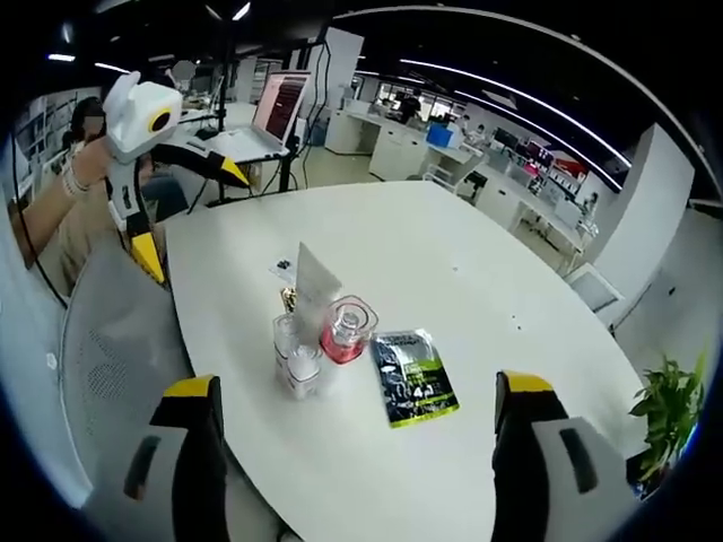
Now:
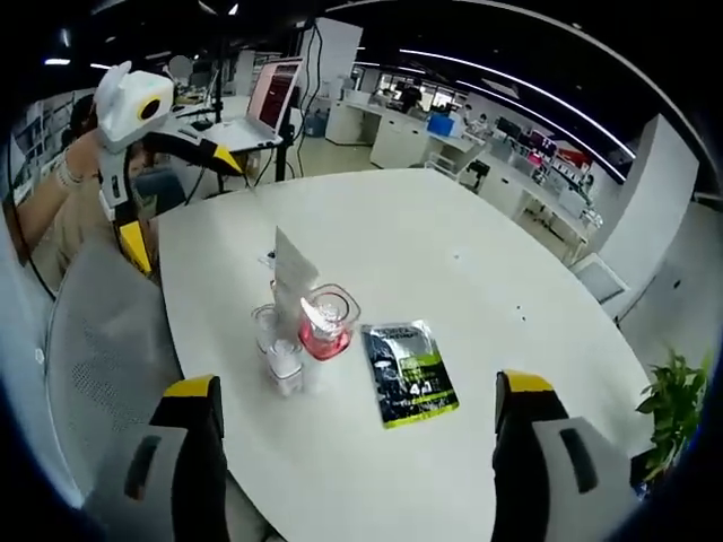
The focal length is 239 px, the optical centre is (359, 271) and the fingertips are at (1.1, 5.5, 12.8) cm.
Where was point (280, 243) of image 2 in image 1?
[303, 256]
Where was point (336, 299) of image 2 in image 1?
[356, 309]
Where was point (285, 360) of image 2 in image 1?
[305, 364]
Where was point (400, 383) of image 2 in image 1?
[404, 386]
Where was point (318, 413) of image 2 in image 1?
[329, 415]
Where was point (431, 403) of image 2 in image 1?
[433, 405]
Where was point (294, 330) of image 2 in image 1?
[315, 336]
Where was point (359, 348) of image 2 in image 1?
[367, 354]
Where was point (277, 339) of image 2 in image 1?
[299, 344]
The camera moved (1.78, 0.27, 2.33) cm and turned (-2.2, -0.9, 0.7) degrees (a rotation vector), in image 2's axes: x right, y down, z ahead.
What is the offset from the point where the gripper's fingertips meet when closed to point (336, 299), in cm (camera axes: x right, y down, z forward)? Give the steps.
Same point in image 1: (356, 309)
Lens distortion: small
With the camera's turn undone = (356, 309) rotated by (2.2, 0.9, -0.7) degrees = (360, 300)
Disparity in x = 360 - 336 = 24 px
Pixels from centre = 360 - 359 = 1 px
Depth = (focal length * move right - pixels from centre * move ahead) / disparity = (239 * 1.78 - 1 * 2.33) / 24 = (425.42 - 2.33) / 24 = 423.09 / 24 = 17.6 cm
Right of the camera = (x - centre x) * depth / focal length = (336 - 359) * 17.6 / 239 = -1.7 cm
Down from the camera = (y - centre y) * depth / focal length = (299 - 271) * 17.6 / 239 = 2.1 cm
Offset = (right, down, depth) - fingertips = (-1.7, 2.1, 17.6) - (1.1, 5.5, 12.8) = (-2.8, -3.4, 4.8) cm
Between the fingers? no
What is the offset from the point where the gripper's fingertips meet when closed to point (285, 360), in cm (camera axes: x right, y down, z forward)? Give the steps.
Same point in image 1: (305, 364)
Lens distortion: too large to triangulate
Depth ≈ 18.6 cm
Right of the camera ≈ -6.3 cm
Down from the camera ≈ 7.6 cm
Offset = (right, down, depth) - fingertips = (-6.3, 7.6, 18.6) - (1.1, 5.5, 12.8) = (-7.4, 2.1, 5.8) cm
Between the fingers? no
